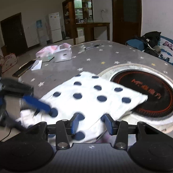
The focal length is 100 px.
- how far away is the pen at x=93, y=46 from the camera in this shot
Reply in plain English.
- Estimated at 612 millimetres.
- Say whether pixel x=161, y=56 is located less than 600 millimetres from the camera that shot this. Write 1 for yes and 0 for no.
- 0
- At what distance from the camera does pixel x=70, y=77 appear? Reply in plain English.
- 346 millimetres from the camera.
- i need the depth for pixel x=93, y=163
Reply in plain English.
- I'd say 40 millimetres.
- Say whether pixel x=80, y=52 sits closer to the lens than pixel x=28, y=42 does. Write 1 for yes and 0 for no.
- 1
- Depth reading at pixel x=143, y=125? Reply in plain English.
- 73 millimetres, roughly.
